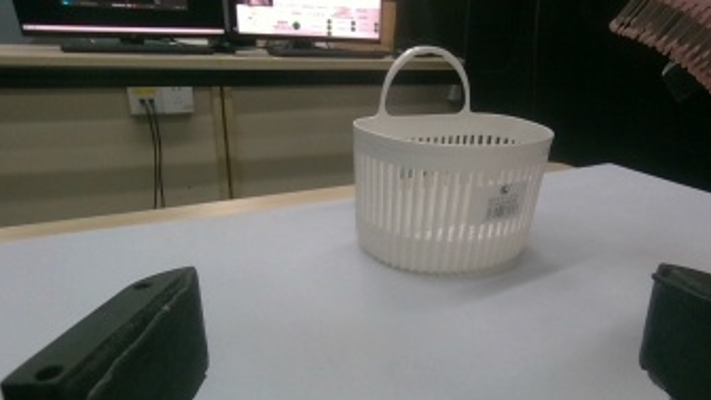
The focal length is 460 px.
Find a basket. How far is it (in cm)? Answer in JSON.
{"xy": [449, 168], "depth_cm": 31.1}
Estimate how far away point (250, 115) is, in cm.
147.0
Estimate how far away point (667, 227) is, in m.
0.466
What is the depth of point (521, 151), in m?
0.316
